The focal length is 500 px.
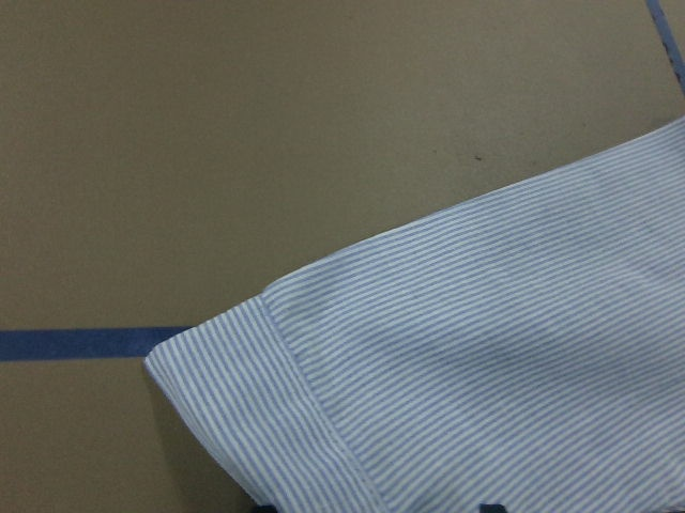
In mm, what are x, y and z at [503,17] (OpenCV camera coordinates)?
(85, -129, 264)

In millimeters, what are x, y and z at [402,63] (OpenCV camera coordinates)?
(28, -93, 235)

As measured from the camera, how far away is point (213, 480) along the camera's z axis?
0.152m

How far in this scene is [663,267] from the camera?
224mm

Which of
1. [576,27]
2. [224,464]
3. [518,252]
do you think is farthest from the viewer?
[576,27]

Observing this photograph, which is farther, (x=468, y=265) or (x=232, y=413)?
(x=468, y=265)

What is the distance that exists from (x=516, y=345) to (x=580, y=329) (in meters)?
0.032

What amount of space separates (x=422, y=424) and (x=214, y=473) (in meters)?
0.068

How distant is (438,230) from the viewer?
0.666 feet

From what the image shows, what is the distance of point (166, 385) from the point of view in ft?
0.516

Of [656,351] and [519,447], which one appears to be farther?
[656,351]

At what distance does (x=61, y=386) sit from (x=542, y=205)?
0.648 feet

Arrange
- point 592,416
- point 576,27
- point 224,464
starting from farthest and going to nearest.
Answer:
1. point 576,27
2. point 592,416
3. point 224,464

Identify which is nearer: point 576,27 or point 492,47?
point 492,47

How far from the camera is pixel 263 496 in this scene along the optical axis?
0.496ft

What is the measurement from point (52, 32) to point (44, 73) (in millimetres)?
21

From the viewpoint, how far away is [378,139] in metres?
0.215

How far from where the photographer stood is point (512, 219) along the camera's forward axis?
214mm

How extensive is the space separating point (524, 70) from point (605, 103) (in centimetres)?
4.6

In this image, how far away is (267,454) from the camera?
0.153m

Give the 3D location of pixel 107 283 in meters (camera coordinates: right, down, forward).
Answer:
(-0.079, 0.008, 0.167)

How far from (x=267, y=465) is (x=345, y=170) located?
116 mm

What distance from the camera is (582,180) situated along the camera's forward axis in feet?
0.767
